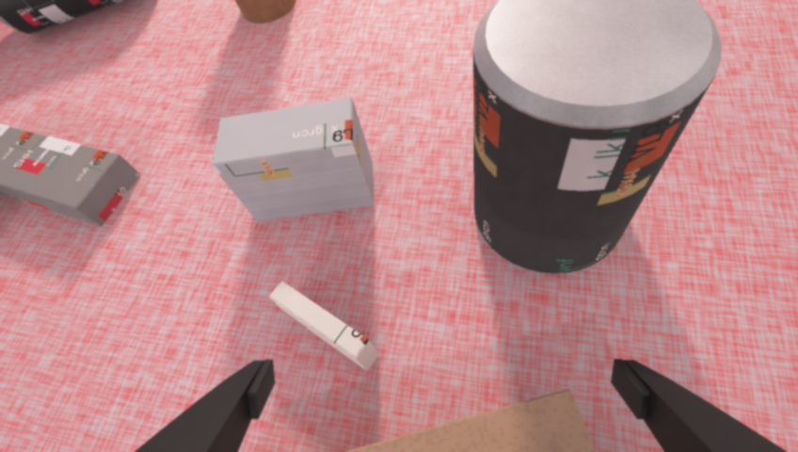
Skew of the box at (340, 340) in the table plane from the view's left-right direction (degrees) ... 35
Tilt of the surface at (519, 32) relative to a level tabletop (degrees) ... 0
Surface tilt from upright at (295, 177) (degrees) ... 0
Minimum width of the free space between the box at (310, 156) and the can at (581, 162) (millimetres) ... 55
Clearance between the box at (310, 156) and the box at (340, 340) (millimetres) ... 50
